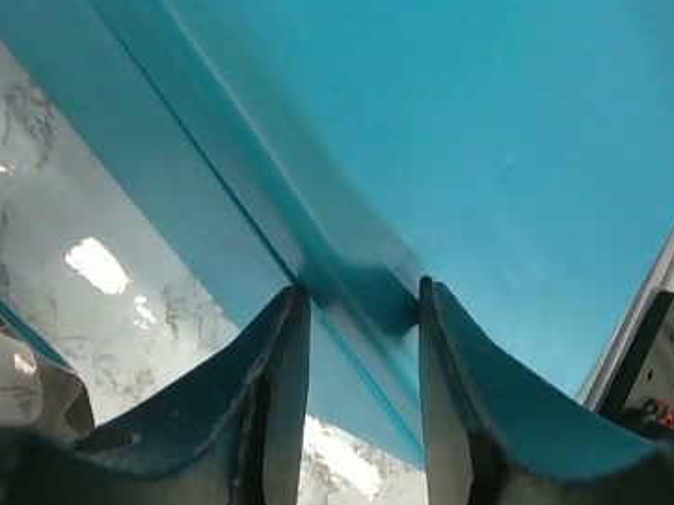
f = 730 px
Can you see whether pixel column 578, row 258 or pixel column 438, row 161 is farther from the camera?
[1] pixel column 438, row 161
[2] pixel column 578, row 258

2

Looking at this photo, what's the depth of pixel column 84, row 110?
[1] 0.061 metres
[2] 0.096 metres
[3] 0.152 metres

3

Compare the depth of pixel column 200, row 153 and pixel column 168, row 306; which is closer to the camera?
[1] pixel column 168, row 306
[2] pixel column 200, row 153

2

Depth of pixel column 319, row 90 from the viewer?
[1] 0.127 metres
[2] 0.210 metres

1

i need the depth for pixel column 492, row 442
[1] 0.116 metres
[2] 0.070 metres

2

